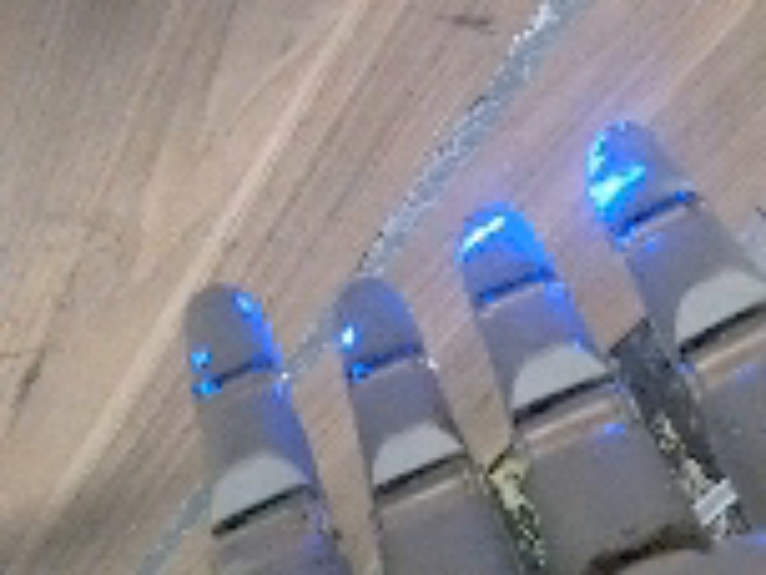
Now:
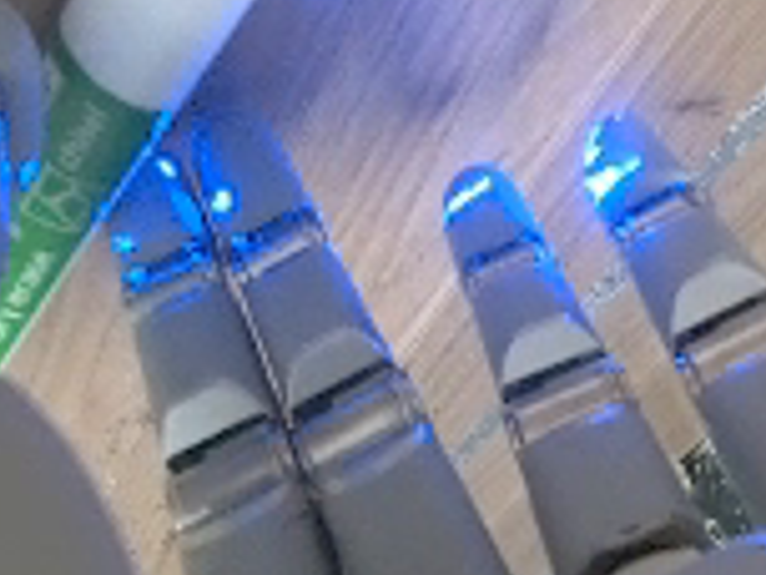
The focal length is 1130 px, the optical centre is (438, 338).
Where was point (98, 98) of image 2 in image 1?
out of view
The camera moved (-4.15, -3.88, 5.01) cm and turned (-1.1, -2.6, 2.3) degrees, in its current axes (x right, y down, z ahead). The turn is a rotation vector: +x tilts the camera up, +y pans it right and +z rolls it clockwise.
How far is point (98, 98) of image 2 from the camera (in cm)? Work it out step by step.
In image 1: out of view, so can't triangulate
Depth: about 13.9 cm
